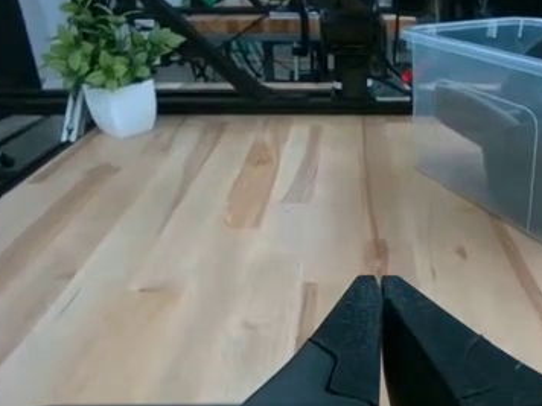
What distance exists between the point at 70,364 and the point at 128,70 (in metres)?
0.421

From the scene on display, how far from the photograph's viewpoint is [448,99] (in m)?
0.458

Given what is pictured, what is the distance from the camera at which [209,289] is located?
37.4 cm

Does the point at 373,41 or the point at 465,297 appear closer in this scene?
the point at 465,297

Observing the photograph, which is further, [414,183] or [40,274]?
[414,183]

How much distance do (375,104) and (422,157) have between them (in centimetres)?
21.5

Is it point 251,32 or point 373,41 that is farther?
point 251,32

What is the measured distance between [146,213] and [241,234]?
0.342 ft

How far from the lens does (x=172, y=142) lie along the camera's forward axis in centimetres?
66.8

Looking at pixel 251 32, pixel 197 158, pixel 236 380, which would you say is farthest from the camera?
pixel 251 32

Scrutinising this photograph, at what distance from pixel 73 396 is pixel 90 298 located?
3.68 inches

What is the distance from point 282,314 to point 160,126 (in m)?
0.459

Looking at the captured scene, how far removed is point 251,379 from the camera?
0.292 metres

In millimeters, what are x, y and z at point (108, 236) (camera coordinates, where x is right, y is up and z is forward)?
(-139, -30, 455)

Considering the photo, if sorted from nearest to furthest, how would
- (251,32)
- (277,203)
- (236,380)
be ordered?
(236,380), (277,203), (251,32)

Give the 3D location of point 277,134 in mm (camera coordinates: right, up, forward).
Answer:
(12, 91, 672)

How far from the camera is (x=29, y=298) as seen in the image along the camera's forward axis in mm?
383

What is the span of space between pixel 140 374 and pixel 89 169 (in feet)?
1.162

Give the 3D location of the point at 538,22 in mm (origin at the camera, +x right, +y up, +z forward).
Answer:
(303, 207, 529)

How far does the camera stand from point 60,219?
49.2 centimetres

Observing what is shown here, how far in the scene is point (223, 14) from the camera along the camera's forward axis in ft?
6.044

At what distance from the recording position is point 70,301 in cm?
37.5

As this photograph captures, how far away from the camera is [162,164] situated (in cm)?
59.9
